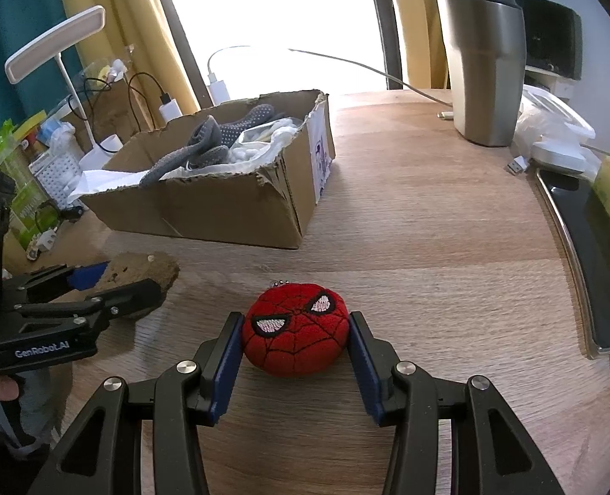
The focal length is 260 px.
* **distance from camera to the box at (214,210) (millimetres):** 155
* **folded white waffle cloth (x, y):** not visible
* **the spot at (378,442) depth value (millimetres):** 88
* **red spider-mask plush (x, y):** (297,336)
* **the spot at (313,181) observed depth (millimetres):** 177
